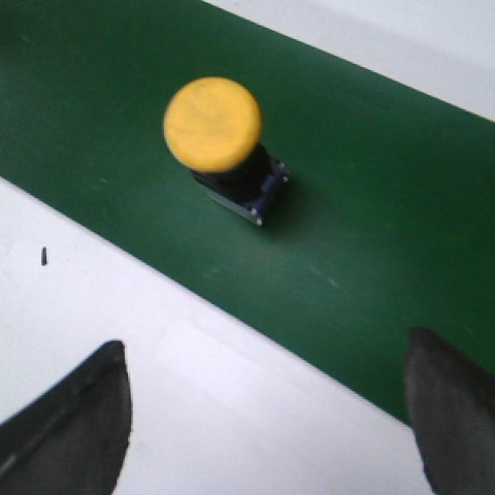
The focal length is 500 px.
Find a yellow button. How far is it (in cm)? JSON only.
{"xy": [213, 121], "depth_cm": 17.9}
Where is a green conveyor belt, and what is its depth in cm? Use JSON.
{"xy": [422, 213], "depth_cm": 24.1}
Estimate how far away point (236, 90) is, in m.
0.180
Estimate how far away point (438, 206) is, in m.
0.241
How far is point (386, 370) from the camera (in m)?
0.226
